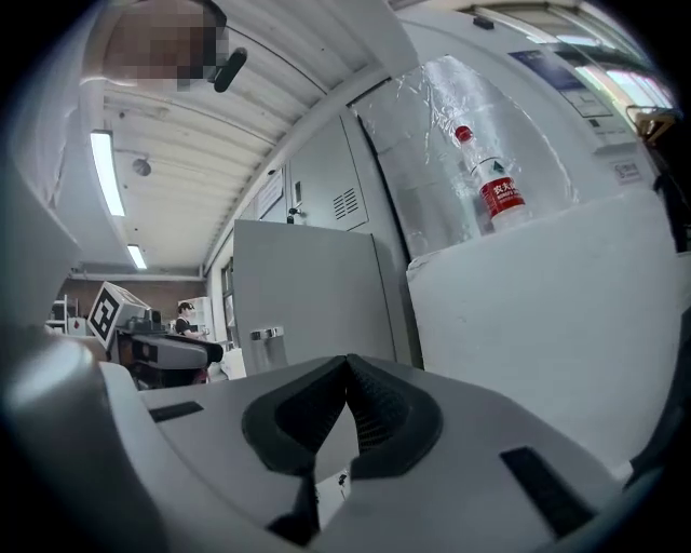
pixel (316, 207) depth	448 mm
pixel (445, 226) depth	322 mm
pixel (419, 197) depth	355 mm
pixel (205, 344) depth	152 mm
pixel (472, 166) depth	218 mm
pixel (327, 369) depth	80 mm
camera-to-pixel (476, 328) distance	171 mm
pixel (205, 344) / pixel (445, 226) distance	465 mm
